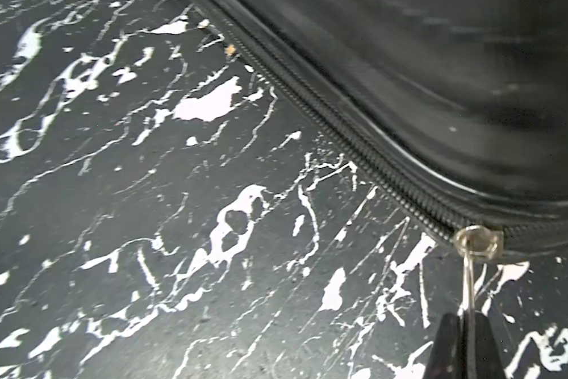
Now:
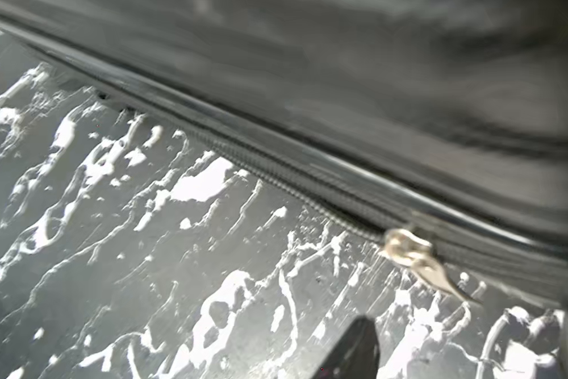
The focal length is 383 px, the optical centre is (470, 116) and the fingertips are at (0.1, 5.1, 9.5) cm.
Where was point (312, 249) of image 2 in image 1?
[330, 168]
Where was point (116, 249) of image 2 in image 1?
[112, 162]
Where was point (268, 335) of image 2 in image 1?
[290, 239]
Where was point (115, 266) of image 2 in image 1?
[112, 178]
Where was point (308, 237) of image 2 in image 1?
[325, 158]
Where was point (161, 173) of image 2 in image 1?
[159, 93]
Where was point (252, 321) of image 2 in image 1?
[272, 228]
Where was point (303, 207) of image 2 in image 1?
[319, 132]
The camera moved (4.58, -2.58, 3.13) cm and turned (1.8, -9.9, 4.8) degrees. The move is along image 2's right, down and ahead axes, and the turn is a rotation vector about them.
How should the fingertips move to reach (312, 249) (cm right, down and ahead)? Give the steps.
Same point in image 1: (330, 168)
Lens distortion: small
Corrected for the turn = (330, 168) rotated by (-1.8, 9.9, -4.8) degrees = (406, 186)
Parallax in x = 406 - 312 = 94 px
Pixels from centre = 406 - 470 = -64 px
Depth = (focal length × move right - pixels from centre × move ahead) / parallax = (383 × 4.58 - (-64) × 3.13) / 94 = (1754.14 - (-200.32)) / 94 = 1954.46 / 94 = 20.8 cm
Right of the camera ≈ -8.5 cm
Down from the camera ≈ 6.7 cm
From the fingertips = (right, down, depth) - fingertips = (-8.5, 6.7, 20.8) - (0.1, 5.1, 9.5) = (-8.6, 1.6, 11.3) cm
Between the fingers? no
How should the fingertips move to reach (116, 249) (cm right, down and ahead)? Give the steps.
Same point in image 1: (112, 162)
Lens distortion: small
Corrected for the turn = (112, 162) rotated by (-1.8, 9.9, -4.8) degrees = (223, 191)
Parallax in x = 223 - 116 = 107 px
Pixels from centre = 223 - 470 = -247 px
Depth = (focal length × move right - pixels from centre × move ahead) / parallax = (383 × 4.58 - (-247) × 3.13) / 107 = (1754.14 - (-773.11)) / 107 = 2527.25 / 107 = 23.6 cm
Right of the camera ≈ -21.9 cm
Down from the camera ≈ 7.7 cm
From the fingertips = (right, down, depth) - fingertips = (-21.9, 7.7, 23.6) - (0.1, 5.1, 9.5) = (-22.0, 2.6, 14.1) cm
Between the fingers? no
